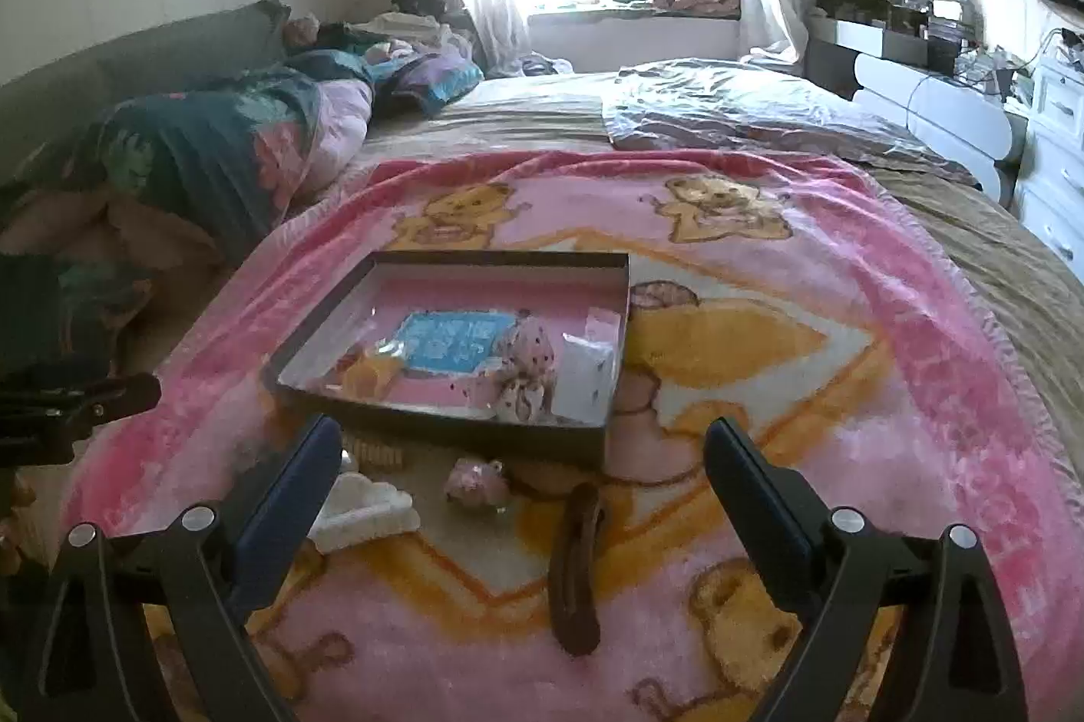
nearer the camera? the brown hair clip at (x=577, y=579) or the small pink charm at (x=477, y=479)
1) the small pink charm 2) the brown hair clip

2

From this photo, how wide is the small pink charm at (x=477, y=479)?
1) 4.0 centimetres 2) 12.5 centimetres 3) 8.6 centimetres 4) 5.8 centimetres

1

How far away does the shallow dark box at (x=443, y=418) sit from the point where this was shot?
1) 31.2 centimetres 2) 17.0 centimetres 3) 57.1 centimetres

1

